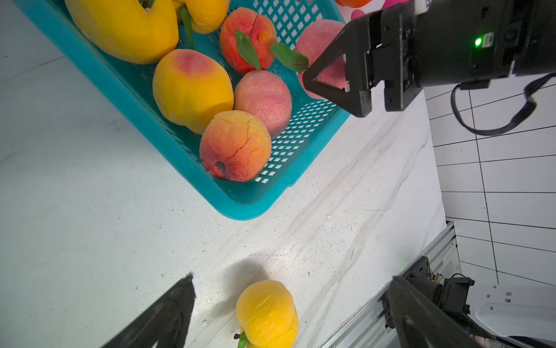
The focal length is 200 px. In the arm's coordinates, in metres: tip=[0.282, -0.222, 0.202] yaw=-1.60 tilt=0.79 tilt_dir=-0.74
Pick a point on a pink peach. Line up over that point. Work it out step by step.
Pink peach: pixel (315, 39)
Spot straight below the gripper: (206, 230)
Error right in the picture ≈ 0.076 m
Error up in the picture ≈ 0.189 m
Picture right, in the arm's axes = (cos(yaw), sin(yaw)) = (cos(-1.60), sin(-1.60)) = (-0.029, -1.000)
Picture up, in the arm's axes = (-sin(yaw), cos(yaw)) = (1.000, -0.029)
Move = error right × picture right + error up × picture up = 0.076 × (-0.029, -1.000) + 0.189 × (1.000, -0.029) = (0.187, -0.081) m
Goal = tip + move = (0.282, -0.222) + (0.187, -0.081) = (0.469, -0.303) m
Length of the move = √(0.187² + (-0.081)²) = 0.204 m
Lined up before moving (within 0.02 m)? 0.204 ≥ 0.02, so no
